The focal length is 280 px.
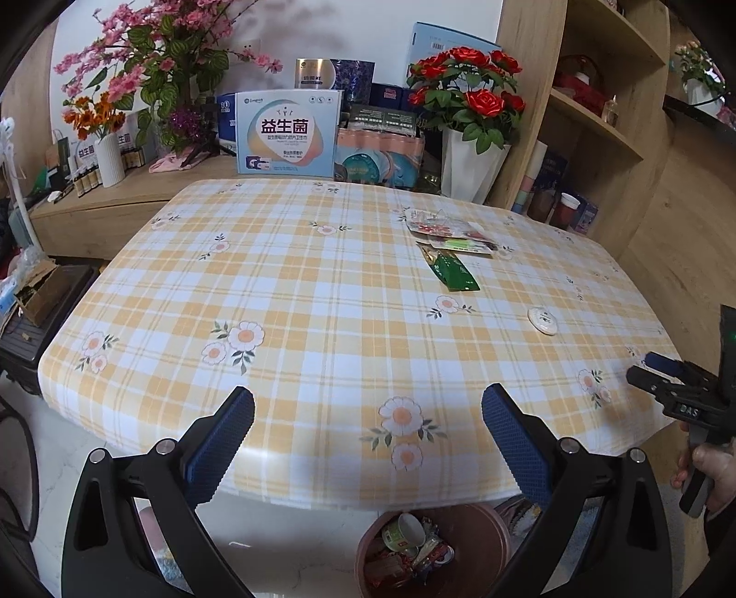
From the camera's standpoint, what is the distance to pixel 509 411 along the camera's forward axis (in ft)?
0.28

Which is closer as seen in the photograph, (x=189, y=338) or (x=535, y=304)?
(x=189, y=338)

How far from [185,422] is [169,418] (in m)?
0.02

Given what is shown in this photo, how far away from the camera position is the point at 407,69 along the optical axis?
2.173 feet

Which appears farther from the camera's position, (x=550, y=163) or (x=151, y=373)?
(x=550, y=163)

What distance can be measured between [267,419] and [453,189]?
0.67 meters

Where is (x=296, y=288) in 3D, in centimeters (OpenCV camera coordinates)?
(-8.3, -2.1, 33.4)

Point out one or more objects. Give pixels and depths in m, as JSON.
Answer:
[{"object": "checked worktop", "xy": [322, 285], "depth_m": 0.343}]

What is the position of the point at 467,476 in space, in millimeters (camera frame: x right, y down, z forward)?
(89, 150, 205)

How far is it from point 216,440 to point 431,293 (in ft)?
1.05

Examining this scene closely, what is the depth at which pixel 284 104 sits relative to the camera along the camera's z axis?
1.768ft

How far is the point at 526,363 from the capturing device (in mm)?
297

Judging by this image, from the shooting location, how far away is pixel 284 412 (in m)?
0.23

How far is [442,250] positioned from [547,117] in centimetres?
82.4

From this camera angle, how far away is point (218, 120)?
0.69 meters

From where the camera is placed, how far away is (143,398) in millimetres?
200

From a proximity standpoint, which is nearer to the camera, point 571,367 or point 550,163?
point 571,367

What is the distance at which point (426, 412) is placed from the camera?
243 mm
